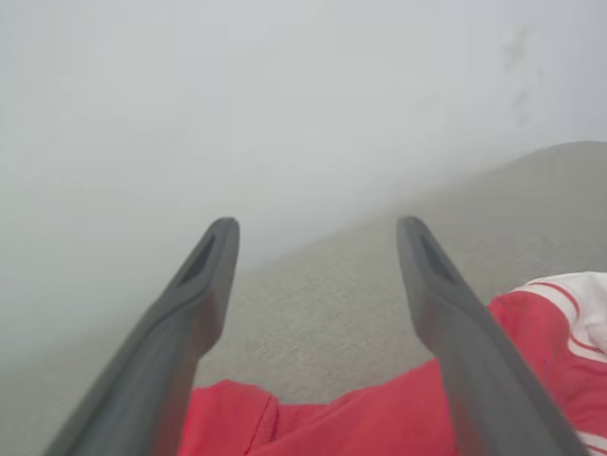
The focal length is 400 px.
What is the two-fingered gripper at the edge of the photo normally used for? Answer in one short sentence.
It is used to grasp and hold objects.
I'd like the distance from the camera to pixel [365, 20]. Use a full sentence.
The camera's distance to pixel [365, 20] comes out to 50.1 centimetres.
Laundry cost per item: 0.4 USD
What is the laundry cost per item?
0.4 USD per item
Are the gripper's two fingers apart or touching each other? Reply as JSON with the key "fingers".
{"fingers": "apart"}
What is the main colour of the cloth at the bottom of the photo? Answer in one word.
Red
